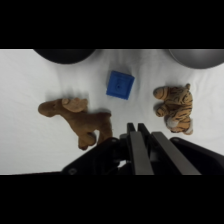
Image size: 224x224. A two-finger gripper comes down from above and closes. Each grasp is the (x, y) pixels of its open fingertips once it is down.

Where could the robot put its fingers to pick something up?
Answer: [[104, 80], [133, 88]]

